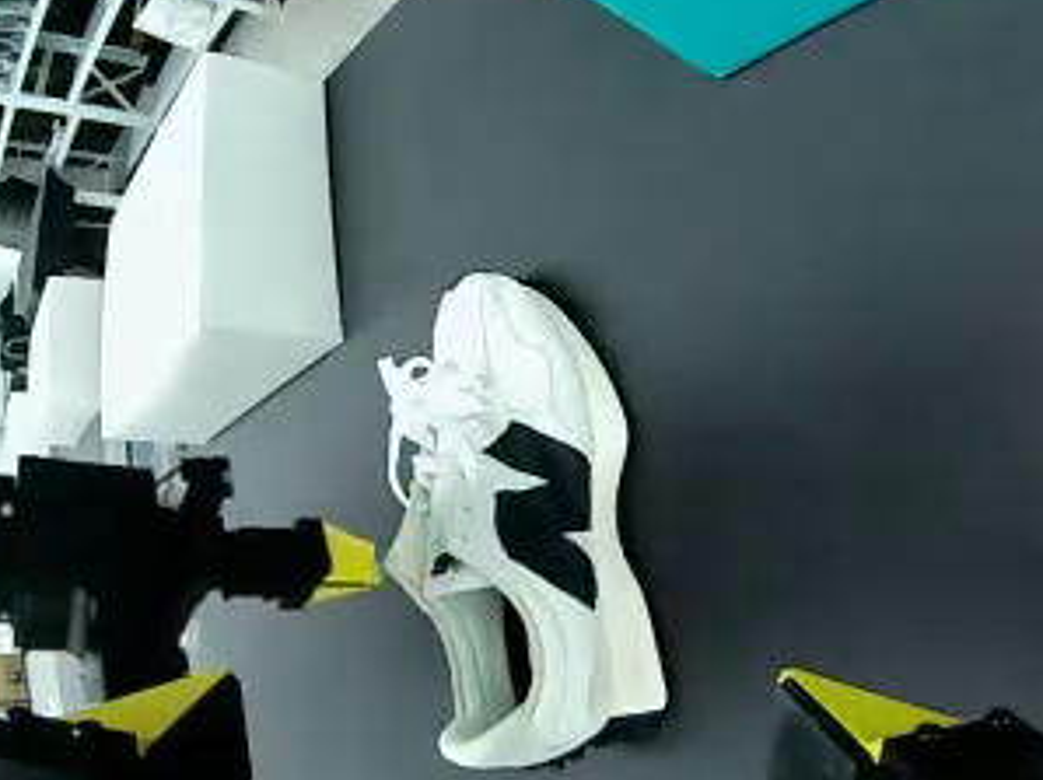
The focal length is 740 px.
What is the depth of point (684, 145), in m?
0.39
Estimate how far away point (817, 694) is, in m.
0.10
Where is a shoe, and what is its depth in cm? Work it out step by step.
Position in the image: (516, 428)
Opposite edges: (397, 536), (615, 503)
Apparent size = sqrt((615 - 397)^2 + (536 - 503)^2) = 220 px
Real size: about 12.0 cm
Distance from the camera = focal length * real size / apparent size = 740 * 12.0 / 220 = 40.4 cm
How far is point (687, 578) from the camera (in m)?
0.38
